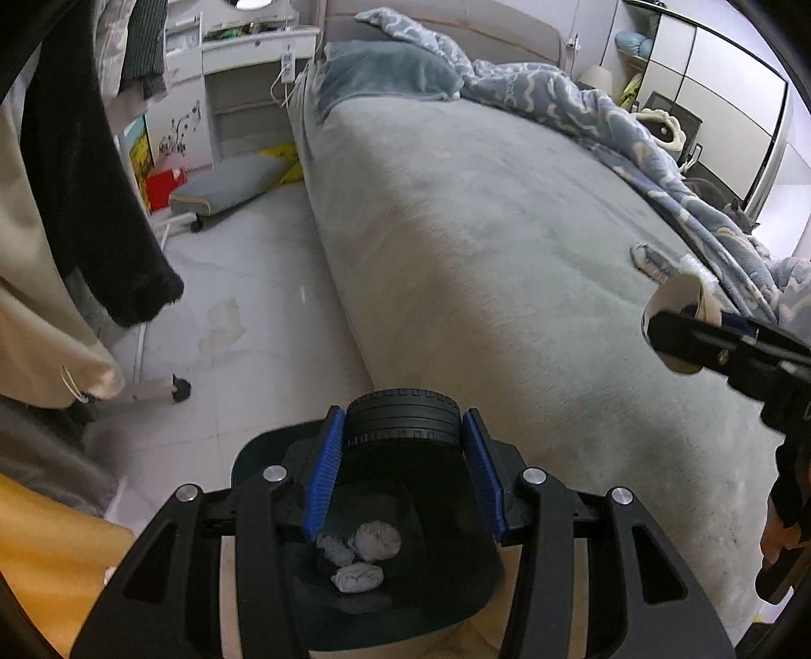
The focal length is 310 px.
The estimate for the length of the black ribbed wheel is 4.1 cm.
A straight line from the black ribbed wheel at pixel (390, 415) to the blue patterned blanket at pixel (508, 90) would be 100.7 cm long.
The image puts the blue patterned blanket at a depth of 67.9 cm.
